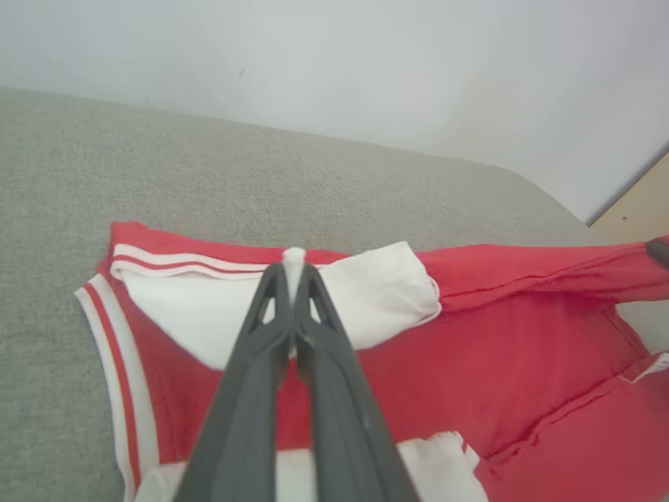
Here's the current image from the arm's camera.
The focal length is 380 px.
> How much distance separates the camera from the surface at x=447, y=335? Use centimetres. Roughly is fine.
25 cm.
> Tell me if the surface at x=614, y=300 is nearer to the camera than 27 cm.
No.
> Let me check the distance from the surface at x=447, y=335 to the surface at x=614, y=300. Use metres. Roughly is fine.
0.20 m.
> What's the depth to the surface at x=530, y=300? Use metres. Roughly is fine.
0.32 m.
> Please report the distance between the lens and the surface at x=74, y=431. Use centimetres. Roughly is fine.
12 cm.
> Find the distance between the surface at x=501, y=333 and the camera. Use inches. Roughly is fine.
11 in.
